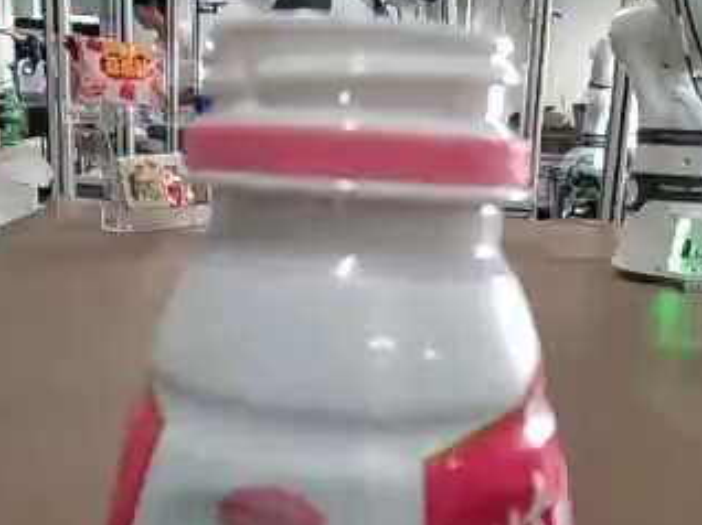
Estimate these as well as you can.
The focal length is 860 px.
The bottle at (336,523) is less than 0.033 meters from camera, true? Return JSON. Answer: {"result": false}
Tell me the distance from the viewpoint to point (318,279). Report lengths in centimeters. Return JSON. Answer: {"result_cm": 9}
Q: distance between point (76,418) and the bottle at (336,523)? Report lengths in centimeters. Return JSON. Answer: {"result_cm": 52}
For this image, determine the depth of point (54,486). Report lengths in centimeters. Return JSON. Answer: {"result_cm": 46}
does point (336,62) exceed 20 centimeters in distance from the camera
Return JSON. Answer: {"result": false}
